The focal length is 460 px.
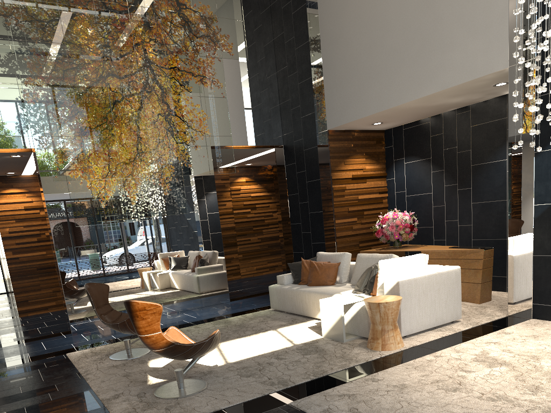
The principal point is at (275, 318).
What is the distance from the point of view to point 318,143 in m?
8.03

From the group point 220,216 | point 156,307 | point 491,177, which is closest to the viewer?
point 156,307

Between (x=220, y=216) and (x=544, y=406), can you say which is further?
(x=220, y=216)

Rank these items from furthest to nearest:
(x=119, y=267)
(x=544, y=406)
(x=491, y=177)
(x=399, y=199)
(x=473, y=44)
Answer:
1. (x=399, y=199)
2. (x=119, y=267)
3. (x=491, y=177)
4. (x=473, y=44)
5. (x=544, y=406)

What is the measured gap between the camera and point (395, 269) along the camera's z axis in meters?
5.23

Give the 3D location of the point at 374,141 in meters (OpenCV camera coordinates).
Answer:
(1.78, -3.17, 8.33)

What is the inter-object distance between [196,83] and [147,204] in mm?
1973

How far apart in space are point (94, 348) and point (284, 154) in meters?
5.21

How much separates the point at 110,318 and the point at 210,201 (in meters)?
3.48

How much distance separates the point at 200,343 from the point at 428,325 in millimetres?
2713

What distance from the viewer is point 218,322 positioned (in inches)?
276

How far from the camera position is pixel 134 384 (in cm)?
454

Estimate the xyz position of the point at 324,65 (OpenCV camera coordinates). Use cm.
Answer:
(79, -409, 753)

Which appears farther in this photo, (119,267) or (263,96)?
(263,96)

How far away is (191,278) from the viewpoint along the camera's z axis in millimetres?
8281

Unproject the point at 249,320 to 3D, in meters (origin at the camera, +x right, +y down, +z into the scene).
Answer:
(-0.39, 0.03, 6.93)

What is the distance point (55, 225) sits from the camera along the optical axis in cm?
703

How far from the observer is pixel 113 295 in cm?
761

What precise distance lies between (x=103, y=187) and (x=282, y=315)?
312 centimetres

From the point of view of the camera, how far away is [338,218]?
26.7 ft

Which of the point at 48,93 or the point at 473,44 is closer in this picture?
the point at 473,44

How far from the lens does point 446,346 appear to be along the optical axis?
474 centimetres

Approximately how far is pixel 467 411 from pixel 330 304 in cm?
233
